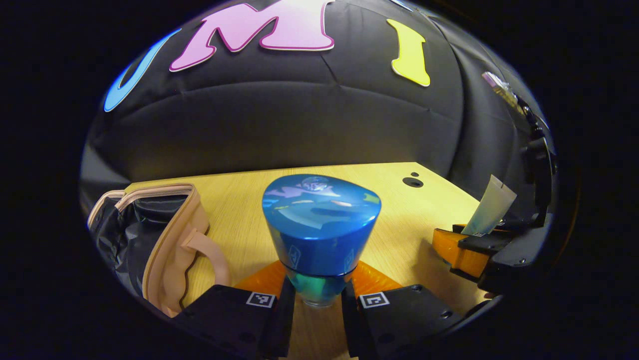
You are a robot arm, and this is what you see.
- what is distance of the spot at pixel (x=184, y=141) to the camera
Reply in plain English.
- The distance between the lens and the spot at pixel (x=184, y=141) is 27.7 cm.
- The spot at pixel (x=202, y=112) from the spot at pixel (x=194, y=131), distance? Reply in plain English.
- The estimated distance from the spot at pixel (x=194, y=131) to the spot at pixel (x=202, y=112) is 5.6 cm.
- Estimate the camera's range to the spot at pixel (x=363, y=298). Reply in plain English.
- In camera coordinates, the spot at pixel (x=363, y=298) has a depth of 6.4 cm.
